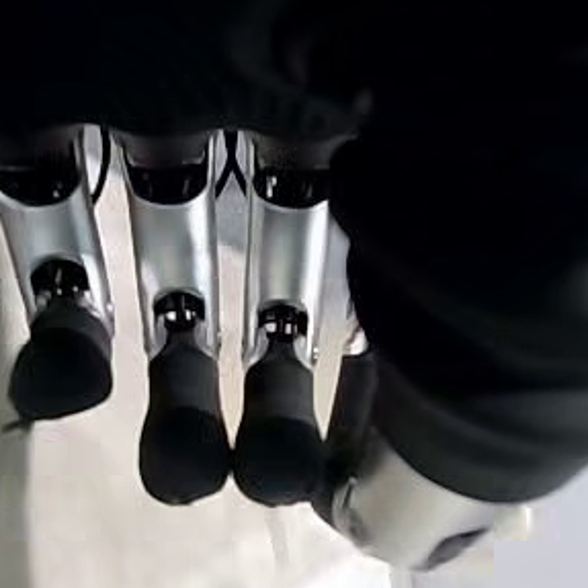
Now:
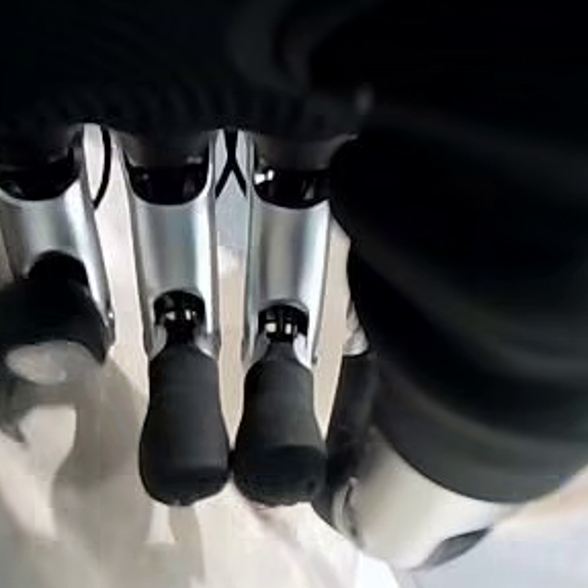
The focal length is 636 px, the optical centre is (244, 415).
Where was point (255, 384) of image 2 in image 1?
on the gripper
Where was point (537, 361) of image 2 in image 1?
on the gripper
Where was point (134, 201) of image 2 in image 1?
on the gripper
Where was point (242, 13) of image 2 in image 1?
on the gripper
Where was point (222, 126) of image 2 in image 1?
on the gripper
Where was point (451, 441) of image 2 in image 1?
on the gripper
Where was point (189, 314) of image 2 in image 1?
on the gripper
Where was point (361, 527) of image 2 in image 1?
on the gripper
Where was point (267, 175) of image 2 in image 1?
on the gripper
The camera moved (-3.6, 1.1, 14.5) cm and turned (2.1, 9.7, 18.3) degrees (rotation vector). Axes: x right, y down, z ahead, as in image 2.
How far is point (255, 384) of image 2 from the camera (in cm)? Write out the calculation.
Same point in image 1: it moves with the camera, so can't triangulate
Depth ≈ 13.6 cm
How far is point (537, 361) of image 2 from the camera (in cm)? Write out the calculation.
Same point in image 1: it moves with the camera, so can't triangulate
Depth ≈ 6.5 cm
